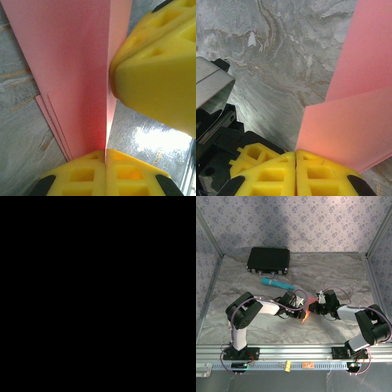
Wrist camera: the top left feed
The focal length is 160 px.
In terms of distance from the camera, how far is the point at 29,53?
6.6 cm

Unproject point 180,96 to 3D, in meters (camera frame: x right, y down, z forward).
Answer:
(0.024, 0.000, 0.045)

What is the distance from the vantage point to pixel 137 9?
12.6 centimetres

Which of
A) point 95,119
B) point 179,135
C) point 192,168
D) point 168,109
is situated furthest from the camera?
point 192,168

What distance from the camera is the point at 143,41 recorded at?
0.184ft

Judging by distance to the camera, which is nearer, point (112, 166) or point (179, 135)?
point (112, 166)

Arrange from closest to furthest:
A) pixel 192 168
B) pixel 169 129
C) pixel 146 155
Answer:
pixel 146 155 → pixel 169 129 → pixel 192 168

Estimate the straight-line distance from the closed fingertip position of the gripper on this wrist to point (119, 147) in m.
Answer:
0.02

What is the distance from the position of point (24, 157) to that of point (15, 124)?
0.01m

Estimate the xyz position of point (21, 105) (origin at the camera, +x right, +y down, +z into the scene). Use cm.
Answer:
(-3.1, 0.3, 6.6)

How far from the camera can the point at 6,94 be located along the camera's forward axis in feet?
0.20

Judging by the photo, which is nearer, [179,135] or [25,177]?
[25,177]

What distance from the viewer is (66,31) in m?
0.07

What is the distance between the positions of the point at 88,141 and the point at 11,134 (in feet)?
0.13

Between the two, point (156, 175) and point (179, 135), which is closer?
point (156, 175)

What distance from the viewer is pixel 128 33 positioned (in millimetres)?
118

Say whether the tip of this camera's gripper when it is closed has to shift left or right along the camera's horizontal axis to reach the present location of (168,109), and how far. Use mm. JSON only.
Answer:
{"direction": "right", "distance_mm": 18}

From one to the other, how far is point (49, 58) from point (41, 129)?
32 mm

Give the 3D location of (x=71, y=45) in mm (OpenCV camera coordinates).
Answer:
(-12, -25, 76)

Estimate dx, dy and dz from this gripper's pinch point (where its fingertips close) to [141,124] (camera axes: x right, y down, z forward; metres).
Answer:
(0.033, -0.013, 0.042)

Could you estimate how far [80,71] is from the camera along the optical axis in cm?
8.2

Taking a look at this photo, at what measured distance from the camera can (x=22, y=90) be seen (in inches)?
2.60

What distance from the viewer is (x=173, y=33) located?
0.05 m

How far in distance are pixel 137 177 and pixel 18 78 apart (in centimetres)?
6.6

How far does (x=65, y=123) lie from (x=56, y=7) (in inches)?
2.05

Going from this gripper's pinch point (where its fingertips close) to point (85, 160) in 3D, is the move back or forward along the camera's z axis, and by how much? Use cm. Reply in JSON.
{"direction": "back", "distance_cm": 1.7}
